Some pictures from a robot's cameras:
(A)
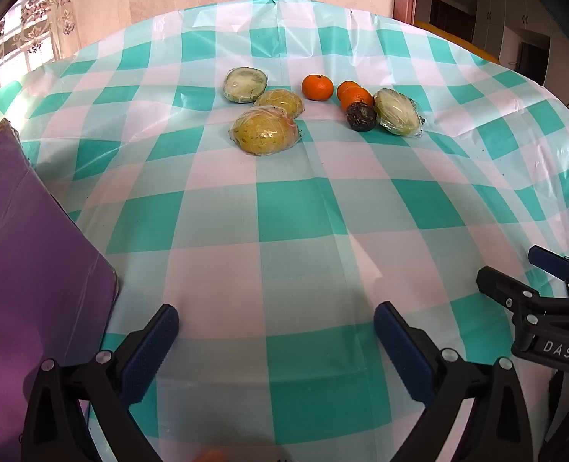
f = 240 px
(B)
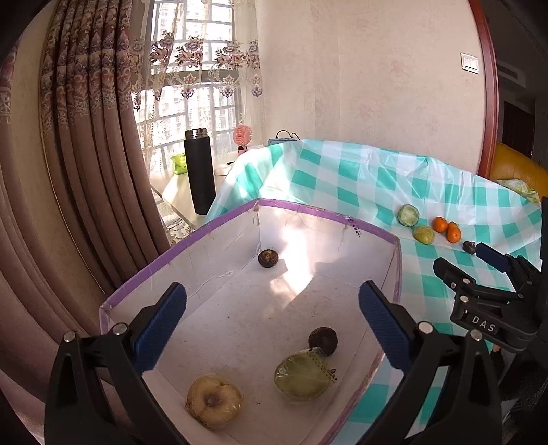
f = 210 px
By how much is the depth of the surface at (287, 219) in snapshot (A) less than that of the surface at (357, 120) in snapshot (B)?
80.8 centimeters
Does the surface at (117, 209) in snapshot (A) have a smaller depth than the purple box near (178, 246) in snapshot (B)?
yes
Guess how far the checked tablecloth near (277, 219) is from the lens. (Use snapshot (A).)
15.6 centimeters
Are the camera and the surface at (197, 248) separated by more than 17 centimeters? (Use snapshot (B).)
yes
